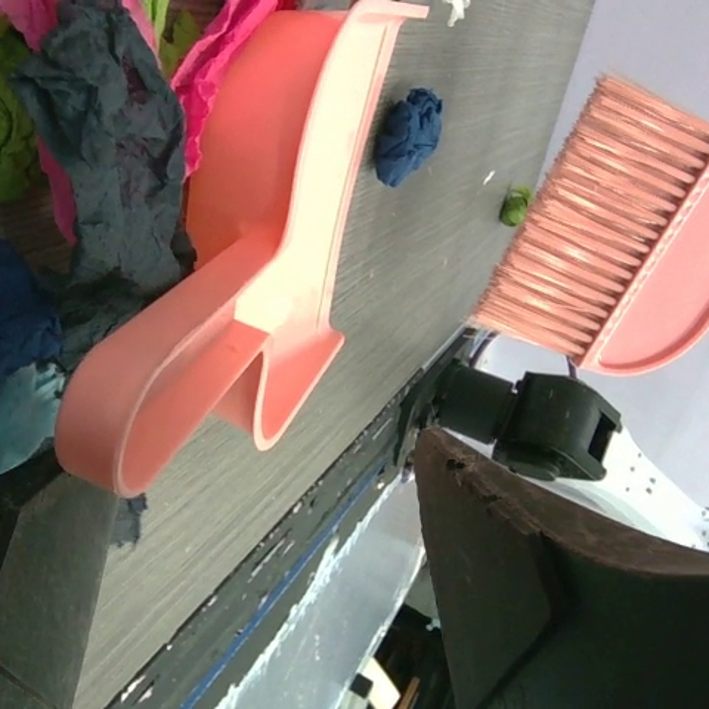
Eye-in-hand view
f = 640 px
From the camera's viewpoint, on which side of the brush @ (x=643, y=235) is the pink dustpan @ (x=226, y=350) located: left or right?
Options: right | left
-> left
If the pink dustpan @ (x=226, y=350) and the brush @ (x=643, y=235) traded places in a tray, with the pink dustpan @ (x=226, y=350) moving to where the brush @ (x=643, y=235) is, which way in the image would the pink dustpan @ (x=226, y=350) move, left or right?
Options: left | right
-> right
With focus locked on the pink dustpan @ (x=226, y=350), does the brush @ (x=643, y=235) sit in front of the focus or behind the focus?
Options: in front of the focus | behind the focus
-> behind the focus
